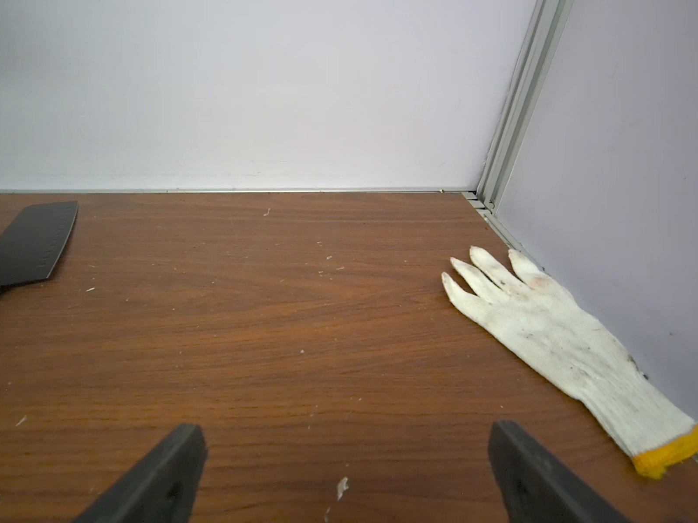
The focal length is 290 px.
(1) Ignoring left-right and up-down, how far ahead of the fingers along the gripper's pointing direction is the knife in mm? Reply in plain English.
Solution: Only counting the approach direction, the knife is forward of the fingertip plane by 217 millimeters.
(2) Need the left-right offset of the knife wrt the fingertips. Report lengths in mm. Reply in plain English.
Solution: With respect to the gripper tips, the lateral displacement of the knife is 337 millimeters left.
